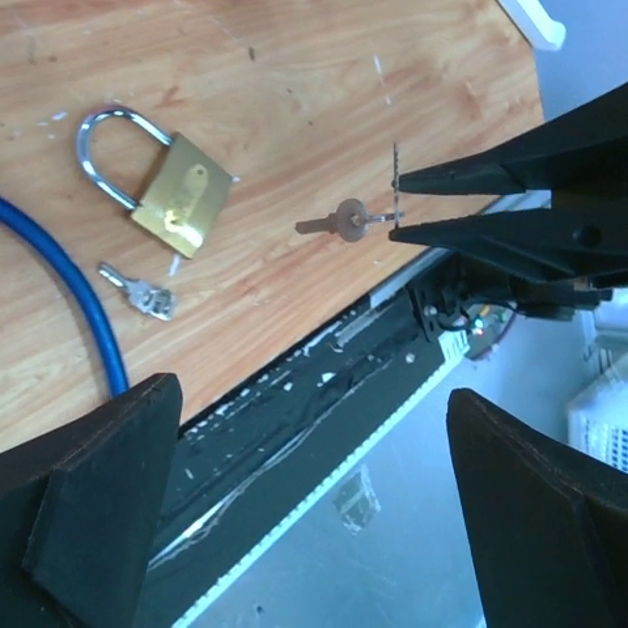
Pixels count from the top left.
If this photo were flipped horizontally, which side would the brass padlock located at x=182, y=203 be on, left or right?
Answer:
Right
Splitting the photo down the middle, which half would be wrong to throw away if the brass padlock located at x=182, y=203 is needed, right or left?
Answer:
Left
